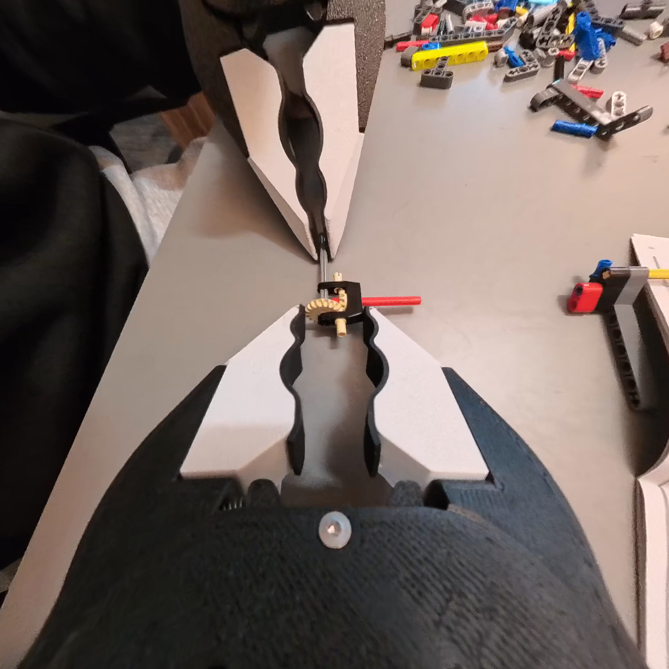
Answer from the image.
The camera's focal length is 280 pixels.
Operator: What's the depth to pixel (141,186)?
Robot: ~29.4cm.
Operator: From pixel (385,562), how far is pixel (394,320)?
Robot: ~12.4cm.
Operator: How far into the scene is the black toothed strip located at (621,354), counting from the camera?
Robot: ~13.4cm.
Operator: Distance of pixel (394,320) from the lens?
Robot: ~15.8cm.
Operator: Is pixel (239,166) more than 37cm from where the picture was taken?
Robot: No.
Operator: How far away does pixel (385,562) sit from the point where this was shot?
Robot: ~4.6cm.
